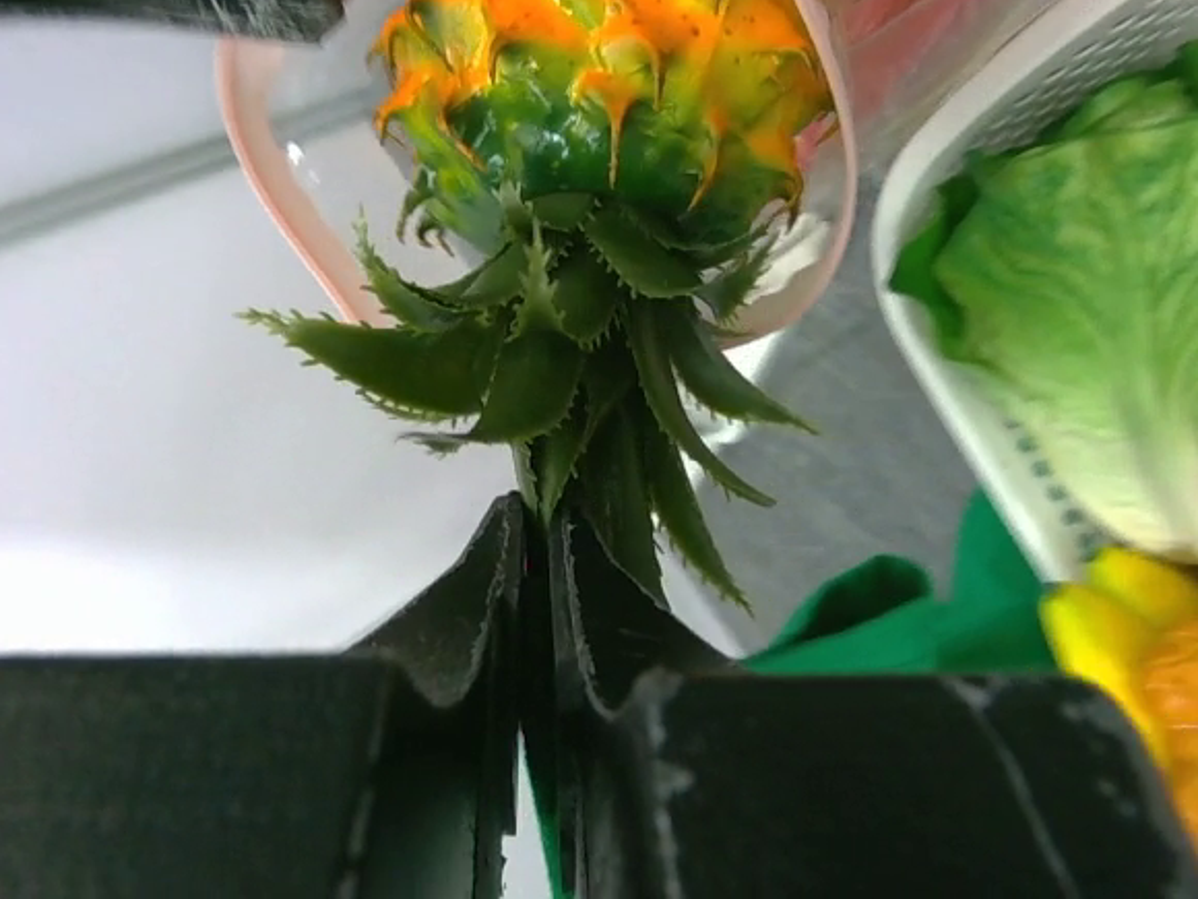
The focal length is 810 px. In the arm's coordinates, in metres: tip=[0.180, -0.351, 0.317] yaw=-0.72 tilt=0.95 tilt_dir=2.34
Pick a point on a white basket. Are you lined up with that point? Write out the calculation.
White basket: pixel (1130, 15)
Going straight down, the gripper lands at: (1127, 161)
Gap right in the picture ~ -0.026 m
Gap up in the picture ~ 0.028 m
Picture right, in the arm's axes = (cos(yaw), sin(yaw)) = (cos(-0.72), sin(-0.72)) = (0.752, -0.659)
Picture up, in the arm's axes = (-sin(yaw), cos(yaw)) = (0.659, 0.752)
Move = gap right * picture right + gap up * picture up = -0.026 * (0.752, -0.659) + 0.028 * (0.659, 0.752) = (-0.001, 0.038) m
New position = tip + move = (0.180, -0.351) + (-0.001, 0.038) = (0.179, -0.313) m
Distance to move = sqrt((-0.001)**2 + 0.038**2) = 0.038 m
Lined up (within 0.02 m)? 0.038 >= 0.02, so no
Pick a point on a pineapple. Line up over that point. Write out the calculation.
Pineapple: pixel (608, 81)
Going straight down, the gripper lands at: (1127, 161)
Gap right in the picture ~ -0.029 m
Gap up in the picture ~ 0.059 m
Picture right, in the arm's axes = (cos(yaw), sin(yaw)) = (cos(-0.72), sin(-0.72)) = (0.752, -0.659)
Picture up, in the arm's axes = (-sin(yaw), cos(yaw)) = (0.659, 0.752)
Move = gap right * picture right + gap up * picture up = -0.029 * (0.752, -0.659) + 0.059 * (0.659, 0.752) = (0.017, 0.063) m
New position = tip + move = (0.180, -0.351) + (0.017, 0.063) = (0.197, -0.288) m
Distance to move = sqrt(0.017**2 + 0.063**2) = 0.065 m
Lined up before the move (within 0.02 m)? 0.065 >= 0.02, so no
